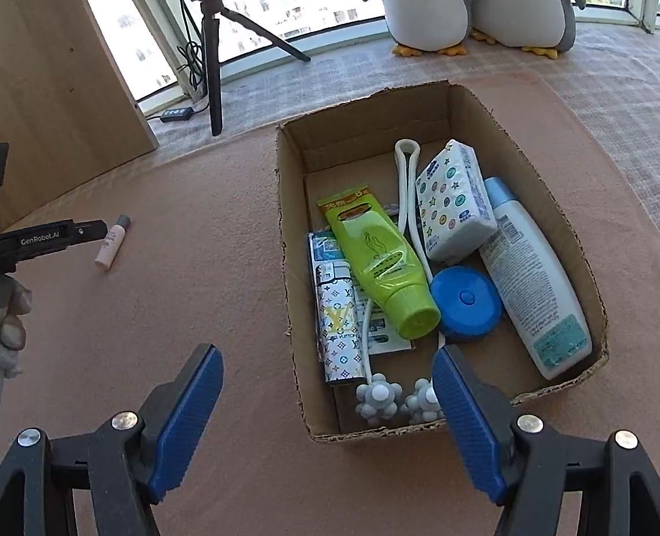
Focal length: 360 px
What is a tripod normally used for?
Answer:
It holds a camera or other device steady.
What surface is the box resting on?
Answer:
A brownish-pink mat or cloth
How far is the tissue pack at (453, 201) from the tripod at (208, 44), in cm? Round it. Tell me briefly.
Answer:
About 37 cm, straight-line.
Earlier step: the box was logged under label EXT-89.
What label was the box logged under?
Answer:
EXT-89
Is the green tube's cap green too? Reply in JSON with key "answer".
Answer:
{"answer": "yes"}
